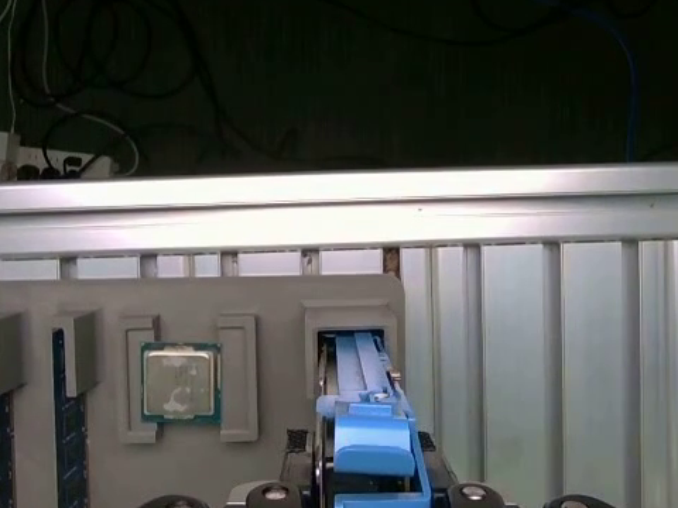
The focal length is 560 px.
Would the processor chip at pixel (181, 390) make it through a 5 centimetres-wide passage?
yes
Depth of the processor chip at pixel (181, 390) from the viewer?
10.1 inches
